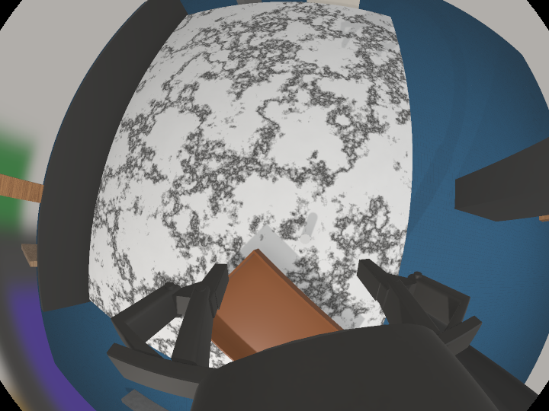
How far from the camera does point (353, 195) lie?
397mm

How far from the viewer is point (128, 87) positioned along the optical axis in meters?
0.513

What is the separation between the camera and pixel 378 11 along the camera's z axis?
138.4 cm

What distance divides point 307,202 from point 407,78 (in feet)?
5.696

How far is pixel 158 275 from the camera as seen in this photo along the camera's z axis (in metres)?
0.437

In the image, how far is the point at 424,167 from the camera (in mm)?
1141

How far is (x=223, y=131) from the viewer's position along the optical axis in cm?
45.9

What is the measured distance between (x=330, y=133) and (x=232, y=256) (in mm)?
346

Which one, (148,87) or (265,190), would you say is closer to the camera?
(265,190)

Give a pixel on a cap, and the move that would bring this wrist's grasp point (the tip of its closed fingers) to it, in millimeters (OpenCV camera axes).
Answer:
(305, 238), offset (46, 25, 262)

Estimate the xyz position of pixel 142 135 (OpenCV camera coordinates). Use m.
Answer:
(-0.403, -0.216, 0.504)

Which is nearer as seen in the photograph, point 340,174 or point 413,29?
point 340,174

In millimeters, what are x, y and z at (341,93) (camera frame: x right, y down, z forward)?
(165, -276, 430)

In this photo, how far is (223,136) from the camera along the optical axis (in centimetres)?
45.7

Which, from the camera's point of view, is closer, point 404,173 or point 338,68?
point 404,173

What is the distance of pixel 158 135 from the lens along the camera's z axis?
0.492 meters

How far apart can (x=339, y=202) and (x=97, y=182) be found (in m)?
0.745

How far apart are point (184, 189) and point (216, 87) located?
29.8 centimetres

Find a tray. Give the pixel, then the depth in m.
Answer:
(264, 310), 0.389 m
